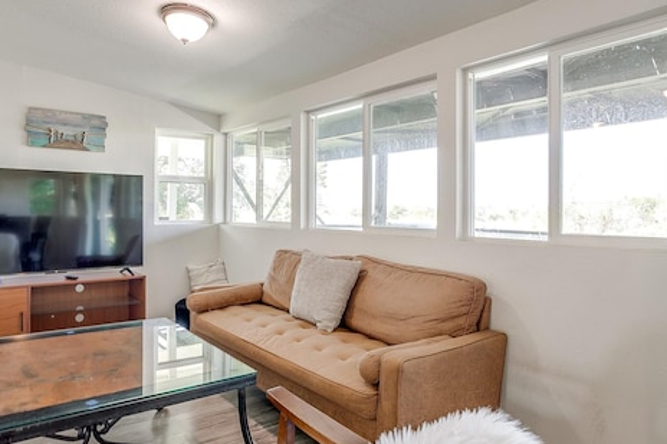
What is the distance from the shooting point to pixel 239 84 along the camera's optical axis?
3.74m

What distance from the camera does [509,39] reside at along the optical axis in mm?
2347

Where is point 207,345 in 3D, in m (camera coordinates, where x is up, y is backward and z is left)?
(-0.65, -2.31, 0.67)

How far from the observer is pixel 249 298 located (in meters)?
3.42

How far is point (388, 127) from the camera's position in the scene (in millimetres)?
3162

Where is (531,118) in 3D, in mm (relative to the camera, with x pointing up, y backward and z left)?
(537, -2392, -1006)

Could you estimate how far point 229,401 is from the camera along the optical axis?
2.77 m

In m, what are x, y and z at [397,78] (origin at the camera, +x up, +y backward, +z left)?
(0.95, -2.94, -0.41)

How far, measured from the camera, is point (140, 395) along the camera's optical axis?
5.36ft

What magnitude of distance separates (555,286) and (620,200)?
0.47 m

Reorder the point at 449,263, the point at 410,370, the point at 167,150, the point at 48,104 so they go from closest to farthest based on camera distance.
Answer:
the point at 410,370
the point at 449,263
the point at 48,104
the point at 167,150

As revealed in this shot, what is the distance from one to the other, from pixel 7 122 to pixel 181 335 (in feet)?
8.69

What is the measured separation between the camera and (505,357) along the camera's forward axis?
92.6 inches

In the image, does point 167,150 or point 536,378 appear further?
point 167,150

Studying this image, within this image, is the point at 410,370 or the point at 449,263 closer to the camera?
the point at 410,370

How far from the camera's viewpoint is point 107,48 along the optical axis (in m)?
3.14

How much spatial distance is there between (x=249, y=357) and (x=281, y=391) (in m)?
1.16

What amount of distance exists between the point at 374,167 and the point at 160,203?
2428 millimetres

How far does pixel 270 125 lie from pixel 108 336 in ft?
8.30

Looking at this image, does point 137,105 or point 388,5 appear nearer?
point 388,5

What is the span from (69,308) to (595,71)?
12.9 feet

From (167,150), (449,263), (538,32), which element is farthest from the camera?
(167,150)

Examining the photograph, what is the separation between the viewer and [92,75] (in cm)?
374
